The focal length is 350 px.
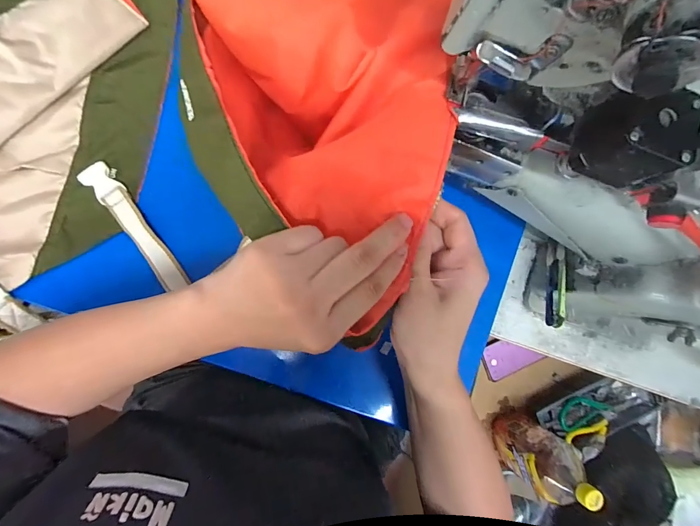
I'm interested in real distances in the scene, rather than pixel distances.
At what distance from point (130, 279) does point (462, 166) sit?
0.365m

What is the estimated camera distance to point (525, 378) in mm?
723

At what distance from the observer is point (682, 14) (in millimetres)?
117

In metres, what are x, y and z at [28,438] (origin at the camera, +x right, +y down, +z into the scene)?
(-0.226, 0.124, 0.248)

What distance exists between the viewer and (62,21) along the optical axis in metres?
0.369

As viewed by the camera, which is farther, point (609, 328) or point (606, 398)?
point (606, 398)

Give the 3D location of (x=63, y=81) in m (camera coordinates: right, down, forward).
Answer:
(-0.299, -0.190, 0.372)

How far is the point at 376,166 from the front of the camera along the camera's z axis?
24.9 cm

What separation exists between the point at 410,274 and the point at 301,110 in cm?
17.2

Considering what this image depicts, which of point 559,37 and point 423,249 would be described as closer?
point 559,37

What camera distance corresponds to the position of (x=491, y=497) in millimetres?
309

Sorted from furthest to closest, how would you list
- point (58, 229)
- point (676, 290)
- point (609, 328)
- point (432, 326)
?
point (609, 328) → point (58, 229) → point (676, 290) → point (432, 326)

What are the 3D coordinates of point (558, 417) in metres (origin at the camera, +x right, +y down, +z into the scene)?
(0.411, 0.305, 0.692)

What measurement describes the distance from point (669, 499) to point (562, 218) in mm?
732

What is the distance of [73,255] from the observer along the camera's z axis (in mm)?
381

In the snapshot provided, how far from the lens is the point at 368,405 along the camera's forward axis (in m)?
0.412

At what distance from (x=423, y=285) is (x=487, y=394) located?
0.575 meters

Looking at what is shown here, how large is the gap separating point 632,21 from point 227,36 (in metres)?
0.265

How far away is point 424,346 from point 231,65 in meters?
0.274

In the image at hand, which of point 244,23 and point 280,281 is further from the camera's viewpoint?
point 244,23

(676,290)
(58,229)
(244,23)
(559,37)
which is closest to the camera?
(559,37)

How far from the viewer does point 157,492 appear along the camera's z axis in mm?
253

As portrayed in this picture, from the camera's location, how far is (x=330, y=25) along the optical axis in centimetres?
27.0
